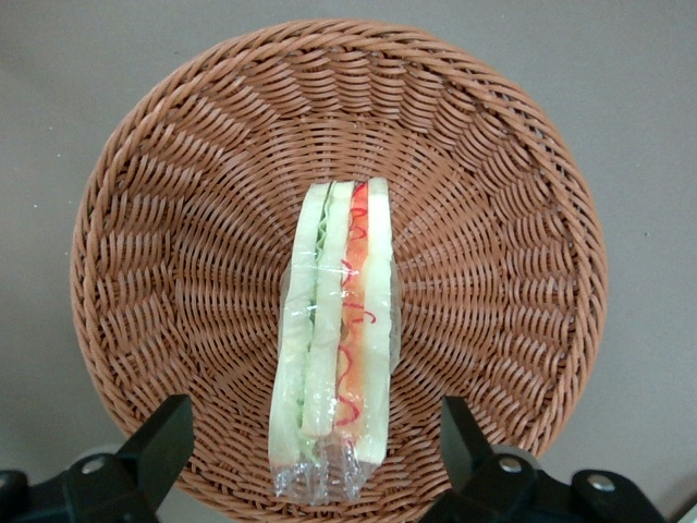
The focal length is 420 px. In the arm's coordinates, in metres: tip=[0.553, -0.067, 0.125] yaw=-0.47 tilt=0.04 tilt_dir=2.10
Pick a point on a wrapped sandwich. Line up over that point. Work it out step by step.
Wrapped sandwich: pixel (333, 350)
Going straight down, the gripper lands at: (321, 396)
Gap right in the picture: about 0.004 m
Gap up in the picture: about 0.014 m
Picture right, in the arm's axes = (cos(yaw), sin(yaw)) = (cos(-0.47), sin(-0.47)) = (0.892, -0.453)
Picture up, in the arm's axes = (-sin(yaw), cos(yaw)) = (0.453, 0.892)
Move = gap right * picture right + gap up * picture up = 0.004 * (0.892, -0.453) + 0.014 * (0.453, 0.892) = (0.010, 0.011) m
Target = tip + move = (0.553, -0.067) + (0.010, 0.011) = (0.563, -0.056) m
Distance to move = sqrt(0.010^2 + 0.011^2) = 0.015 m
Lined up already (within 0.02 m)? 0.015 < 0.02, so yes
